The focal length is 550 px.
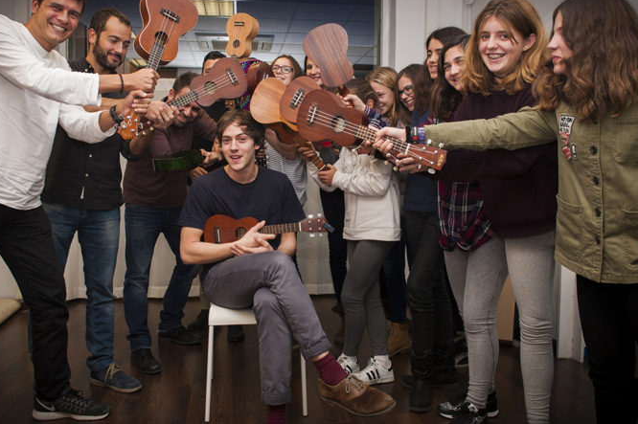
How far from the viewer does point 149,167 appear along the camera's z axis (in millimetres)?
2933

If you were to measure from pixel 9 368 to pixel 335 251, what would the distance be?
1886 millimetres

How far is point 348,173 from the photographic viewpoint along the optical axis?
8.93 ft

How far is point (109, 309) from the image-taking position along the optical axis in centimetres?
266

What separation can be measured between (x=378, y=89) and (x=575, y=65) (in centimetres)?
141

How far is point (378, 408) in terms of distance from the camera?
2.20 metres

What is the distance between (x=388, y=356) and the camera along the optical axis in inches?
110

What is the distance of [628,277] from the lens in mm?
1521

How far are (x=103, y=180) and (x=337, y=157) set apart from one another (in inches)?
52.7

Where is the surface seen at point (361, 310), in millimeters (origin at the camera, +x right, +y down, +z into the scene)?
(204, 472, 2654)

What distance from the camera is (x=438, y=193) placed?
2.35 m

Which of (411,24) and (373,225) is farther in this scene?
(411,24)

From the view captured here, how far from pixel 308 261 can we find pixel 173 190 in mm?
1804

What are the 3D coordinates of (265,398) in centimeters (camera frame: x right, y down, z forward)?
(-20, 70, 208)

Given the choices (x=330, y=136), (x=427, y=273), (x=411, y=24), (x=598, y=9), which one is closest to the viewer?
(x=598, y=9)

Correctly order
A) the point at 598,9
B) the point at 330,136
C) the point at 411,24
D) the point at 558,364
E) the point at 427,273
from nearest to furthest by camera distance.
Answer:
the point at 598,9
the point at 330,136
the point at 427,273
the point at 558,364
the point at 411,24

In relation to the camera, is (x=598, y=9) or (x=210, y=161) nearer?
(x=598, y=9)

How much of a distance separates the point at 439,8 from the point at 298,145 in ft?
6.78

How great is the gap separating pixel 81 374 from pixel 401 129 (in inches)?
81.7

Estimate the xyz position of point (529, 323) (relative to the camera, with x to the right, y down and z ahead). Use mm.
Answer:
(731, 386, 1939)

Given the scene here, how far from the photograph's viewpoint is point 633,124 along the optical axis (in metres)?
1.51

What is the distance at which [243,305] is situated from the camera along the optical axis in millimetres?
2330

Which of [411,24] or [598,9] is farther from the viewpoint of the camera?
[411,24]
